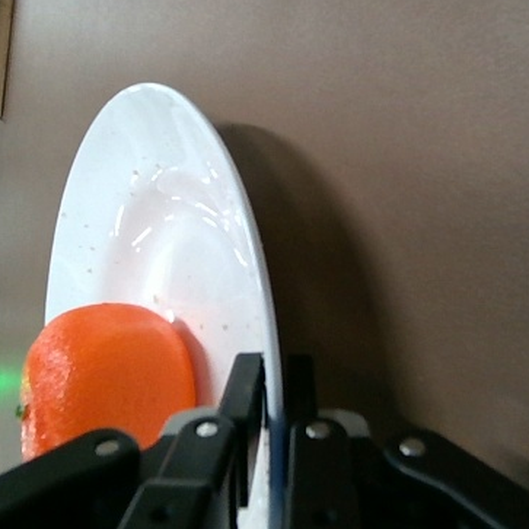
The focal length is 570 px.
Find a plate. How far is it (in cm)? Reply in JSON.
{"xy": [159, 257], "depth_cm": 25.1}
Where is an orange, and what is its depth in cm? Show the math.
Pixel: (108, 375)
Edges: (22, 386), (195, 366)
Size in pixels = √((195 - 22)² + (386 - 366)²) = 174 px
Actual size ≈ 6.1 cm
Depth = focal length × actual size / size in pixels = 570 × 6.1 / 174 = 20.0 cm
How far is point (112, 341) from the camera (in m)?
0.201
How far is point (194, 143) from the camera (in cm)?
20.3
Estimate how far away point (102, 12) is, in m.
0.367
